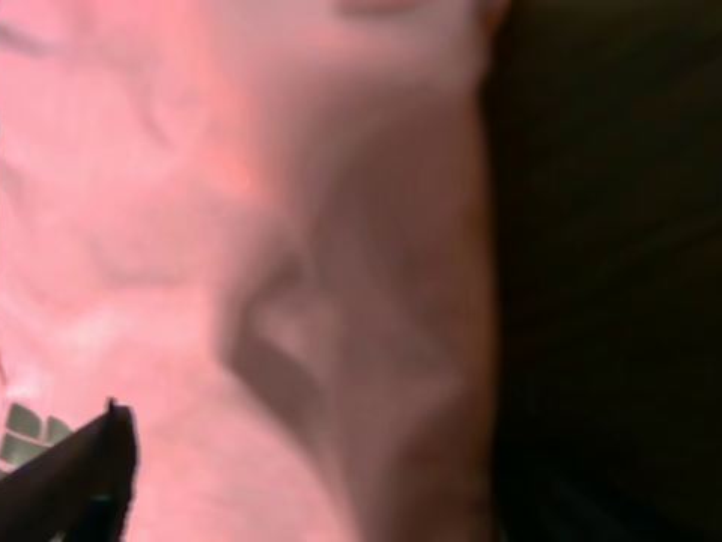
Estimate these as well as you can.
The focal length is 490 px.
From the look of it, the spot at [578, 214] is 95 mm from the camera.
From the look of it, the spot at [103, 505] is 77 mm from the camera.
From the look of it, the spot at [507, 435] is 90 mm from the camera.
From the look of it, the spot at [540, 350] is 97 mm from the camera.
From the look of it, the spot at [564, 295] is 95 mm from the camera.
From the look of it, the spot at [537, 73] is 99 mm from the camera.
